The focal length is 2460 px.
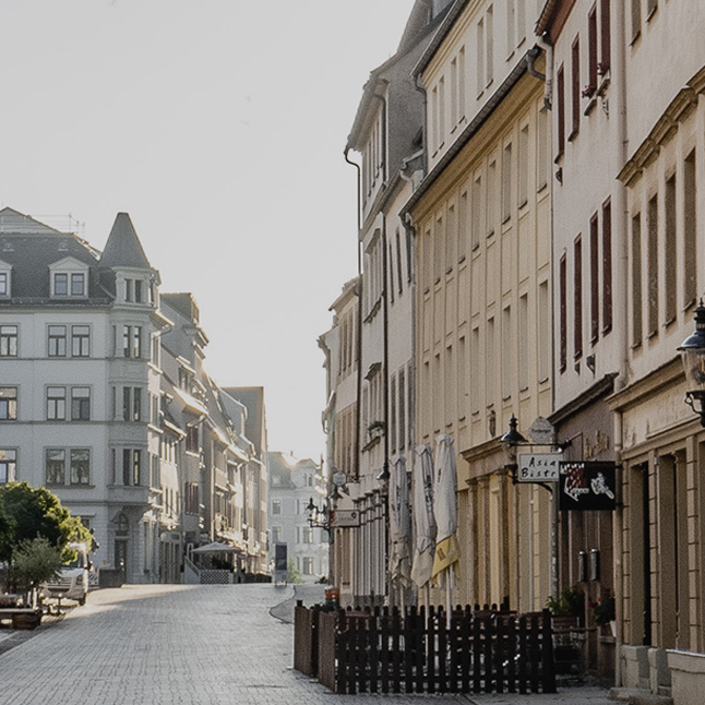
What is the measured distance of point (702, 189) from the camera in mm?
25966

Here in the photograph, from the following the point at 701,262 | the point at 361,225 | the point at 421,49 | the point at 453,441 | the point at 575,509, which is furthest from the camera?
the point at 361,225

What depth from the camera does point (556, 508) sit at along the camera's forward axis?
37767 millimetres

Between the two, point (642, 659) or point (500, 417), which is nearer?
point (642, 659)

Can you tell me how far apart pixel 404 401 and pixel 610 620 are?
31.9 m

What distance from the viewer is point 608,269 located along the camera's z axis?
3361 cm

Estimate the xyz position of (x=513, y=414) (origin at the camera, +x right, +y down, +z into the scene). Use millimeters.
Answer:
(2888, 1101, 44431)

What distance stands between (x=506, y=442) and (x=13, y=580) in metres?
33.9

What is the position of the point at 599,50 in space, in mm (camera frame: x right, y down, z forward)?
(3408, -4161, 33903)

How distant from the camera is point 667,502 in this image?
1133 inches

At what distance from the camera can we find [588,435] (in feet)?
116

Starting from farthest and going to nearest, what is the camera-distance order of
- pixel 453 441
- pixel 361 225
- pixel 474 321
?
1. pixel 361 225
2. pixel 474 321
3. pixel 453 441

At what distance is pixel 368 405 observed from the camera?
252 ft

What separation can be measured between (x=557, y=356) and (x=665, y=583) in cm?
1105

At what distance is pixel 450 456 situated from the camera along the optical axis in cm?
3792

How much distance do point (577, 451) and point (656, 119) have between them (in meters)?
9.25

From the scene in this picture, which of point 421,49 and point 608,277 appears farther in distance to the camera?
point 421,49

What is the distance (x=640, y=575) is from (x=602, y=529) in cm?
352

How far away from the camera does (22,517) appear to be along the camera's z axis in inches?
3117

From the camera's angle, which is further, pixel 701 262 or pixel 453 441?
pixel 453 441

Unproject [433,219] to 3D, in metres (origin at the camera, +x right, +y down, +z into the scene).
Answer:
(1.88, -3.06, 56.84)

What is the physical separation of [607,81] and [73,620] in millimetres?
35265

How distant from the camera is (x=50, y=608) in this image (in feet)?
223
